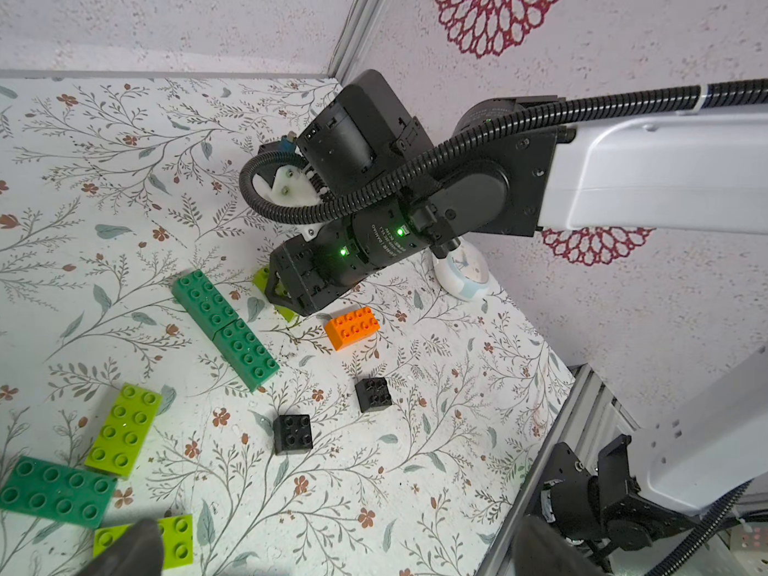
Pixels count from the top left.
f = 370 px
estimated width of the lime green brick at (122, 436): 1.3 in.
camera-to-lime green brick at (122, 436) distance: 11.4 in.
